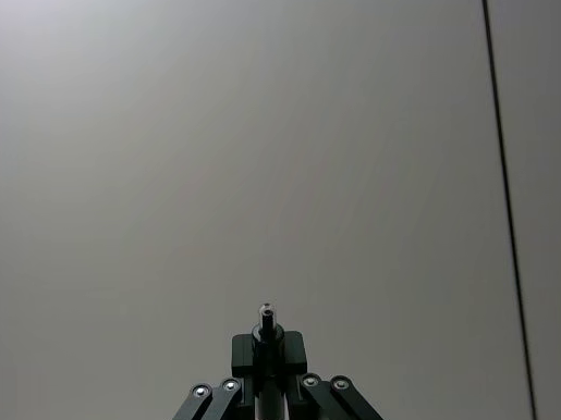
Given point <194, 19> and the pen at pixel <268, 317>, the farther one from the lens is point <194, 19>.
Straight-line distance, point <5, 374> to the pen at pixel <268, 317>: 75cm.
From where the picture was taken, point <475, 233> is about 41cm away.
